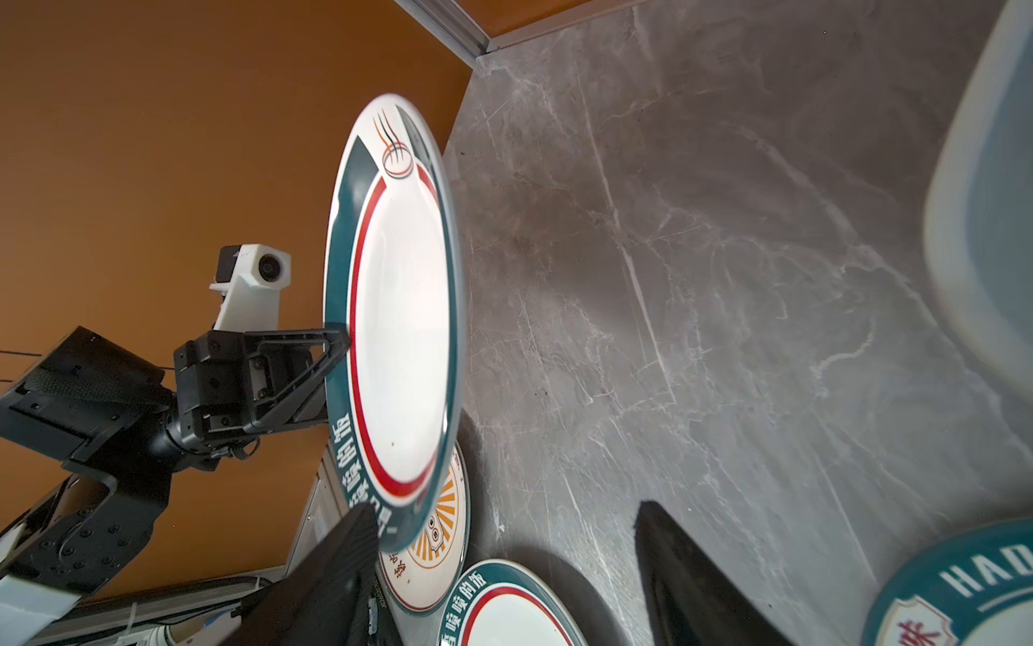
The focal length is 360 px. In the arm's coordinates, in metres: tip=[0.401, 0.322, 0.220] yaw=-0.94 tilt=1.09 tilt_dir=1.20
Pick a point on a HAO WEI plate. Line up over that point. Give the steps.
HAO WEI plate: at (393, 279)
Spot straight below the gripper: (734, 485)
Error right in the image ≈ -0.102 m
Error up in the image ≈ 0.107 m
Image right, in the arm's axes = (cos(yaw), sin(yaw)) = (cos(-0.94), sin(-0.94)) = (0.590, -0.808)
Image up, in the arm's axes = (-sin(yaw), cos(yaw)) = (0.808, 0.590)
Move = error right · image right + error up · image up = -0.102 · (0.590, -0.808) + 0.107 · (0.808, 0.590) = (0.026, 0.146) m
Target = tip + move = (0.401, 0.322) + (0.026, 0.146) = (0.427, 0.468) m
Distance to move = √(0.026² + 0.146²) = 0.148 m
Lined up to begin with (within 0.02 m)? 0.148 ≥ 0.02, so no
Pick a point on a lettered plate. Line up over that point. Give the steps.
Lettered plate: at (503, 609)
Spot straight below the gripper: (734, 485)
Error right in the image ≈ -0.203 m
Error up in the image ≈ -0.098 m
Image right, in the arm's axes = (cos(yaw), sin(yaw)) = (cos(-0.94), sin(-0.94)) = (0.590, -0.808)
Image up, in the arm's axes = (-sin(yaw), cos(yaw)) = (0.808, 0.590)
Move = error right · image right + error up · image up = -0.203 · (0.590, -0.808) + (-0.098) · (0.808, 0.590) = (-0.199, 0.106) m
Target = tip + move = (0.401, 0.322) + (-0.199, 0.106) = (0.202, 0.428) m
Distance to move = √((-0.199)² + 0.106²) = 0.225 m
Lined up to begin with (within 0.02 m)? 0.225 ≥ 0.02, so no
